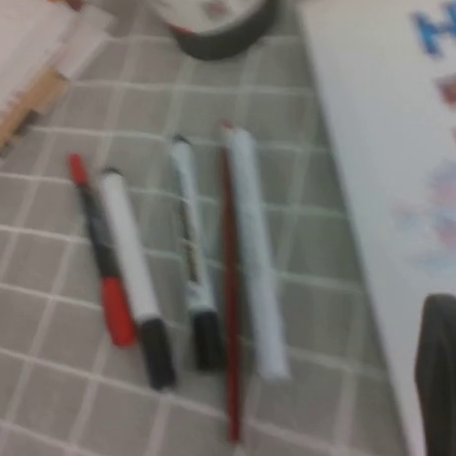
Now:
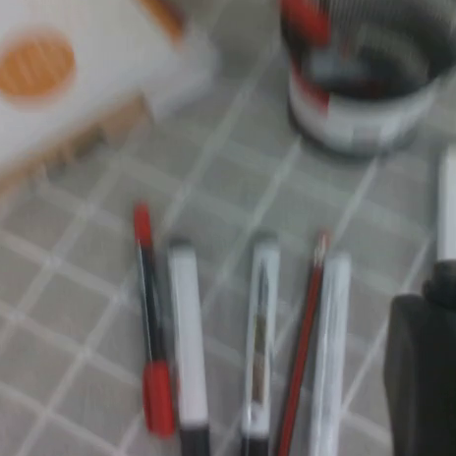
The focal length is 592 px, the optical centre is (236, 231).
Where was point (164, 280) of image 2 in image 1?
[106, 211]
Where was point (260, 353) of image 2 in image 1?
[188, 239]
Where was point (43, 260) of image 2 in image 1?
[11, 232]
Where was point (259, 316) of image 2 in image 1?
[185, 208]
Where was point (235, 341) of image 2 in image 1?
[172, 239]
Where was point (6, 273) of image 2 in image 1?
out of view
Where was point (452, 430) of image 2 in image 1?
on the gripper
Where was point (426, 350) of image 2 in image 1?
on the gripper
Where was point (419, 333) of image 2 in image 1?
on the gripper
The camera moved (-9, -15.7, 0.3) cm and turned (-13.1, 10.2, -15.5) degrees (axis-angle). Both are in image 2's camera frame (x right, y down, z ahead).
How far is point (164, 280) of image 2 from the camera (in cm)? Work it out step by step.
Same point in image 1: (106, 211)
Lens distortion: small
Without the rotation = (106, 211) rotated by (13.1, -10.2, 15.5) degrees = (13, 15)
Disparity in y = 15 - 280 = -265 px
Pixels from centre = 15 - 231 = -216 px
Depth = (focal length × move down - pixels from centre × move ahead) / disparity = (592 × (-15.7) - (-216) × 0.3) / (-265) = (-9294.4 - (-64.8)) / (-265) = -9229.6 / (-265) = 34.8 cm
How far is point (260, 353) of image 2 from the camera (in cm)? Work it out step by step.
Same point in image 1: (188, 239)
Lens distortion: small
Without the rotation = (188, 239) rotated by (13.1, -10.2, 15.5) degrees = (96, 72)
Disparity in y = 72 - 353 = -281 px
Pixels from centre = 72 - 231 = -159 px
Depth = (focal length × move down - pixels from centre × move ahead) / disparity = (592 × (-15.7) - (-159) × 0.3) / (-281) = (-9294.4 - (-47.7)) / (-281) = -9246.7 / (-281) = 32.9 cm
